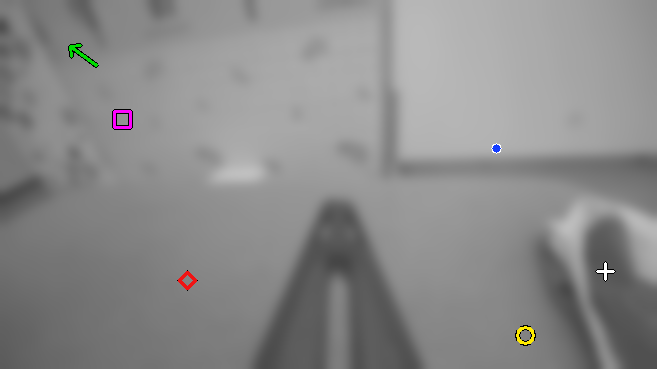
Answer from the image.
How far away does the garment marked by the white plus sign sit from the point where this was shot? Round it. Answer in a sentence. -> From where the picture was taken, the garment marked by the white plus sign is about 17 centimetres away.
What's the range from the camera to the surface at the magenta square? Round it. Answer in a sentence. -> Relative to the camera, the surface at the magenta square sits at a depth of 104 centimetres.
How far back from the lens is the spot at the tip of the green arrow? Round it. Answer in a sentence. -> In this image, the depth of the spot at the tip of the green arrow is roughly 91 centimetres.
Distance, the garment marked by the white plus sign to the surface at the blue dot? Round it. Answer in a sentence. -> The Euclidean distance from the garment marked by the white plus sign to the surface at the blue dot measures 102 centimetres.
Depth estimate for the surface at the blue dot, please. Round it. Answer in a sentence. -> The depth of the surface at the blue dot is 104 centimetres.
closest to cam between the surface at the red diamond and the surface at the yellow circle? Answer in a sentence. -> Looking at the surface at the red diamond and the surface at the yellow circle, the camera sits closer to the surface at the yellow circle.
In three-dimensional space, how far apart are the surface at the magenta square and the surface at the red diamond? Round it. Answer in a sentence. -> The distance of the surface at the magenta square from the surface at the red diamond is about 112 centimetres.
